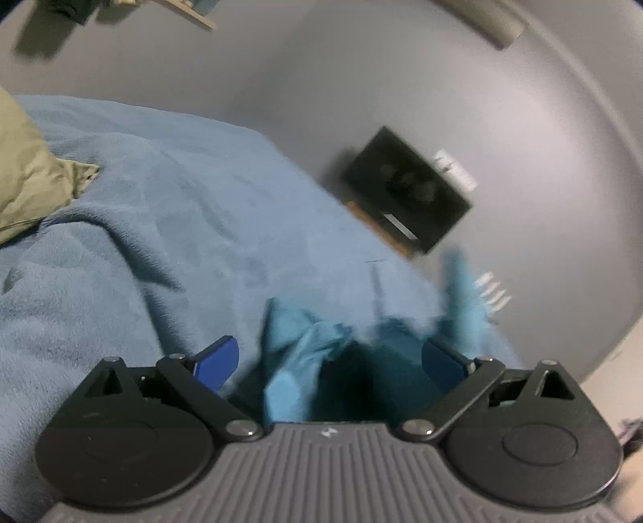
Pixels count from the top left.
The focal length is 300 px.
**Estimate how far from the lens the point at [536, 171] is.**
1.90 meters

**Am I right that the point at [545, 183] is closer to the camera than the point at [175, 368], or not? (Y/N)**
N

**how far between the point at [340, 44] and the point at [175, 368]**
2.66 meters

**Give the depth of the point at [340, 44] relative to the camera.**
1.96 meters

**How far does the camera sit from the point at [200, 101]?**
1.90 meters

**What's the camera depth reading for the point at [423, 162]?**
1.98 meters

